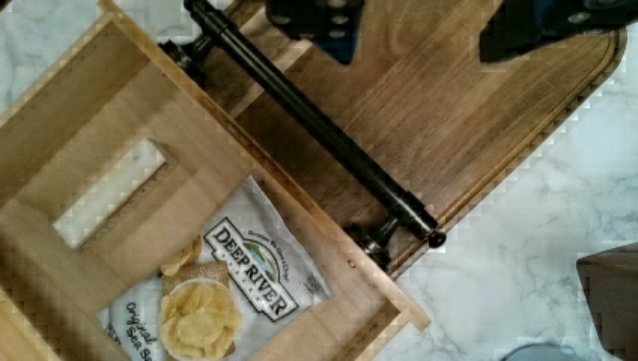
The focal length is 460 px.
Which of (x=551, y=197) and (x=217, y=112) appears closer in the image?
(x=217, y=112)

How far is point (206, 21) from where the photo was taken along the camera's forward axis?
39.5 cm

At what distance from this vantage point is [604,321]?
0.407m

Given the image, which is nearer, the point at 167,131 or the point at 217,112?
the point at 217,112

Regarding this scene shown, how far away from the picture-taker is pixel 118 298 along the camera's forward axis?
0.413 metres

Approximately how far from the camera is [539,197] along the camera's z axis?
17.50 inches

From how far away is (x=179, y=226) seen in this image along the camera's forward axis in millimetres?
441

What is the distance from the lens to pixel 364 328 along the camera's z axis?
0.410m

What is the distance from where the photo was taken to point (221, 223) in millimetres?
411

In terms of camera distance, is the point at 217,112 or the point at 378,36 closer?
the point at 217,112

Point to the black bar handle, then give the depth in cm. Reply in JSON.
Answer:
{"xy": [316, 128], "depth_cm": 38.3}

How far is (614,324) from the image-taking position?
389mm

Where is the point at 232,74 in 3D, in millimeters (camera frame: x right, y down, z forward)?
(-93, -101, 463)

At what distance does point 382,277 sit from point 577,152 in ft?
0.794

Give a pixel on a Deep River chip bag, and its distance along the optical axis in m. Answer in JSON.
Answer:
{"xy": [226, 289], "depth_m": 0.396}

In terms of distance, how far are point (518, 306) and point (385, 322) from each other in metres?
0.161

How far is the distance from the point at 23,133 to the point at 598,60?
0.523 m

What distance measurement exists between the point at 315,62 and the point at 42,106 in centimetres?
24.4

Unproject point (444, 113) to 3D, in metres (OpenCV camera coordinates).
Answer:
(0.113, -0.060, 0.445)
